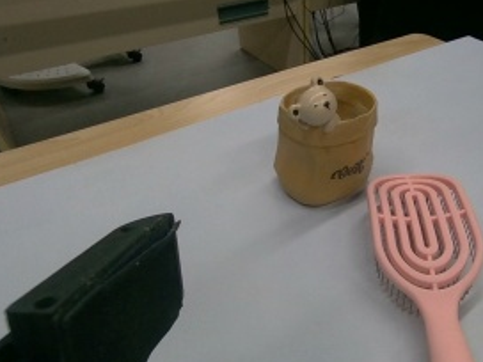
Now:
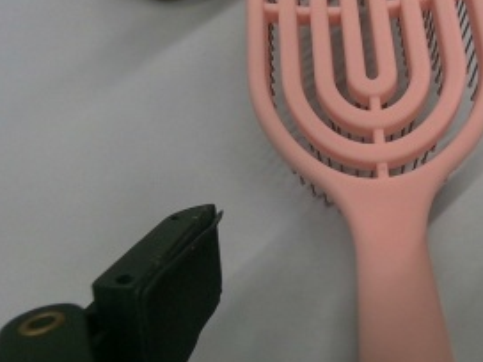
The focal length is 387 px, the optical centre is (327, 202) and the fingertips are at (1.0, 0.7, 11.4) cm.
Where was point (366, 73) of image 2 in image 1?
[424, 245]
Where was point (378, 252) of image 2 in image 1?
[437, 324]
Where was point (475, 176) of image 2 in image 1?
[479, 300]
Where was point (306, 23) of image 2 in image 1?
[395, 223]
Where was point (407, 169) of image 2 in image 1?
[446, 287]
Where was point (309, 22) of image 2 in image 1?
[397, 222]
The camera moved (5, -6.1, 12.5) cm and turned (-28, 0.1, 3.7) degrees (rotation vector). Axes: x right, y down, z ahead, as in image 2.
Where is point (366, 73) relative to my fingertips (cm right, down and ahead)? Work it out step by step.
Same point in image 1: (424, 245)
Lens distortion: small
Without the rotation = (424, 245) rotated by (28, -0.1, -3.7) degrees = (427, 41)
Shift in x = 427 − 366 = 61 px
Pixels from centre = 427 − 327 = 100 px
Depth = (focal length × move right − pixels from centre × move ahead) ÷ shift = (387 × 5 − 100 × 12.5) ÷ 61 = (1935 − 1250) ÷ 61 = 685 ÷ 61 = 11.2 cm
Right of the camera = (x − centre x) × depth ÷ focal length = (366 − 327) × 11.2 ÷ 387 = 1.1 cm
Down from the camera = (y − centre y) × depth ÷ focal length = (73 − 202) × 11.2 ÷ 387 = -3.7 cm
Offset = (right, down, depth) − fingertips = (1.1, -3.7, 11.2) − (1.0, 0.7, 11.4) = (0.1, -4.4, -0.2) cm
Is that point where the fingertips would close? no
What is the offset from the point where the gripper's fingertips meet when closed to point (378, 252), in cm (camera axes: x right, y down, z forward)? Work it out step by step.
Same point in image 1: (437, 324)
Lens distortion: small
Without the rotation = (437, 324) rotated by (28, -0.1, -3.7) degrees = (435, 123)
Shift in y = 123 − 252 = -129 px
Pixels from centre = 123 − 202 = -79 px
Depth = (focal length × move down − pixels from centre × move ahead) ÷ shift = (387 × (-6.1) − (-79) × 12.5) ÷ (-129) = (-2360.7 − (-987.5)) ÷ (-129) = -1373.2 ÷ (-129) = 10.6 cm
Right of the camera = (x − centre x) × depth ÷ focal length = (378 − 327) × 10.6 ÷ 387 = 1.4 cm
Down from the camera = (y − centre y) × depth ÷ focal length = (252 − 202) × 10.6 ÷ 387 = 1.4 cm
Offset = (right, down, depth) − fingertips = (1.4, 1.4, 10.6) − (1.0, 0.7, 11.4) = (0.4, 0.7, -0.8) cm
Is that point where the fingertips would close? yes
